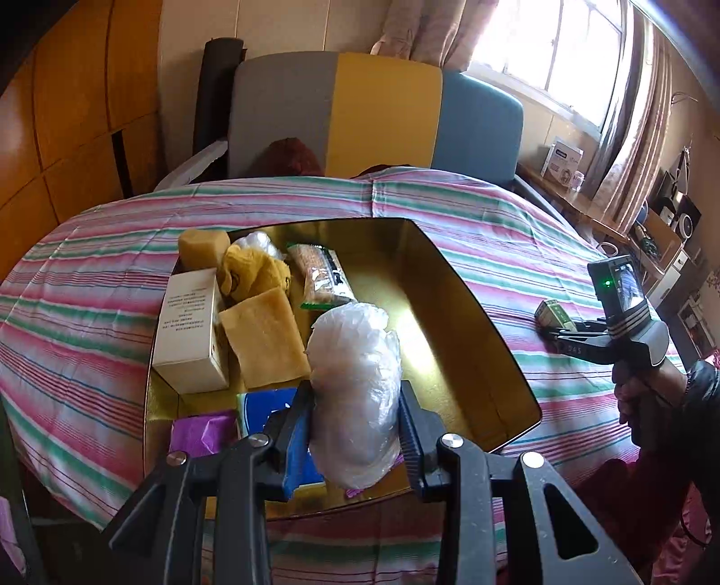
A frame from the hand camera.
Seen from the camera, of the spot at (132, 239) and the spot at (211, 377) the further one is the spot at (132, 239).
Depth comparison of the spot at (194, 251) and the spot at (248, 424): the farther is the spot at (194, 251).
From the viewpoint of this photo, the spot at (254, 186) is 0.459 metres away.
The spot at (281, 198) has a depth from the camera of 0.439 metres.
